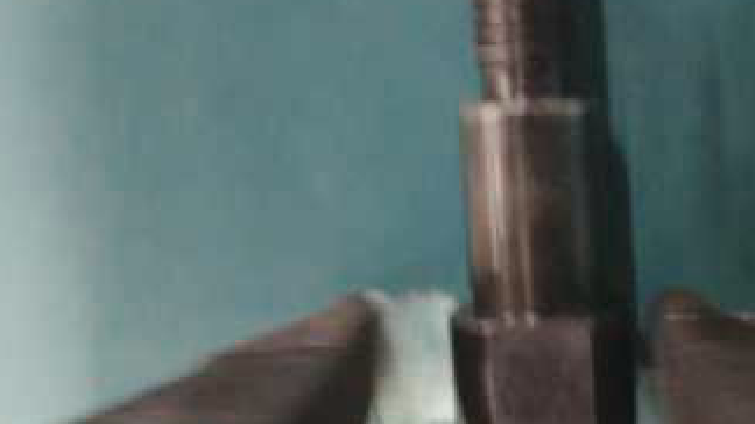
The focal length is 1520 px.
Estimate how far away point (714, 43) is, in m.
0.164
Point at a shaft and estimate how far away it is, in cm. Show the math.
Location: (530, 231)
Opposite edges: (467, 235), (630, 235)
Span in pixels = 630 − 467 = 163 px
Real span ≈ 1.8 cm
Depth = focal length × real span / span in pixels = 1520 × 1.8 / 163 = 16.8 cm
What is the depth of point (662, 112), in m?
0.166
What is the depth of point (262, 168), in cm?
16.5
